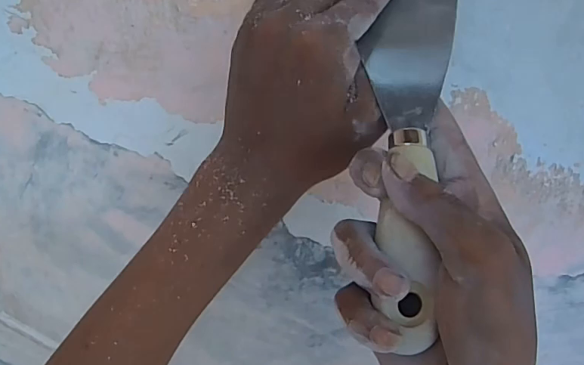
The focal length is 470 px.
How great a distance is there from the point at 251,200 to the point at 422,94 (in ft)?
0.313

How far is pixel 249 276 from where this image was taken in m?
0.357

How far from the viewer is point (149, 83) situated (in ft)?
0.959

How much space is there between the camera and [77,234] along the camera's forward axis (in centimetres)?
35.5

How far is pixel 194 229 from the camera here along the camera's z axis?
0.755 ft

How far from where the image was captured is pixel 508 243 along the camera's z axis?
150 millimetres

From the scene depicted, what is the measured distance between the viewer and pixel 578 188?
0.293 m

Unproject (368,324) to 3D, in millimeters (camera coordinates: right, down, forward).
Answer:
(29, 51, 163)

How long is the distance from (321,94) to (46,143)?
0.233m

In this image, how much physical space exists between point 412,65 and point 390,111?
0.088 feet

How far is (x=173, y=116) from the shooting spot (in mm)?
302

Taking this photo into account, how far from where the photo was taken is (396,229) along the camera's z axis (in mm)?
177

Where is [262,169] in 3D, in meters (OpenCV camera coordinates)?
(-0.014, -0.006, 0.221)

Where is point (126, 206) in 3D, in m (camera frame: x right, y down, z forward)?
(-0.126, 0.018, 0.339)

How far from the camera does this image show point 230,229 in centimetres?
22.6
